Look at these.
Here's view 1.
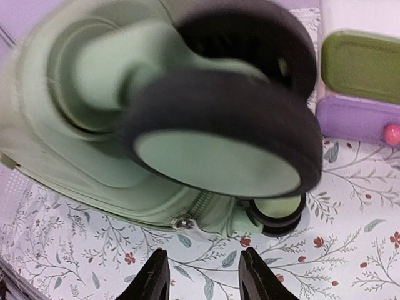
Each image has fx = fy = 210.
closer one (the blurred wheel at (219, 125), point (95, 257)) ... the blurred wheel at (219, 125)
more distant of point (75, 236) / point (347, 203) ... point (75, 236)
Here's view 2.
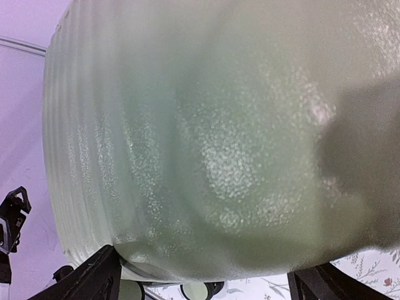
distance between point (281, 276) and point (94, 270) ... 265 mm
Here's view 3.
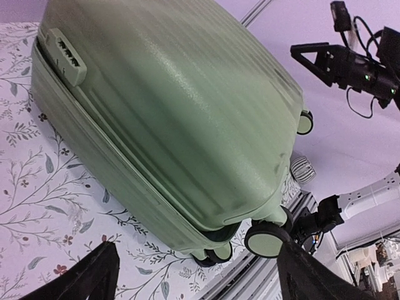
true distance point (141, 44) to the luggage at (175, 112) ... 73 mm
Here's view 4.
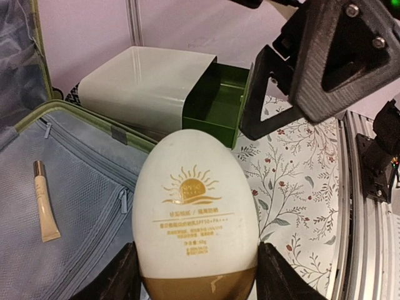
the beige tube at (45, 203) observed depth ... 239 mm
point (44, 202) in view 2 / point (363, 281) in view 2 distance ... 906 mm
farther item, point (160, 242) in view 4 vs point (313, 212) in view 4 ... point (313, 212) in view 4
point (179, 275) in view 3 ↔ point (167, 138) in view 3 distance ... 245 mm
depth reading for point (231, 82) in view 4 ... 423 mm
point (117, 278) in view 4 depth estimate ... 62 mm
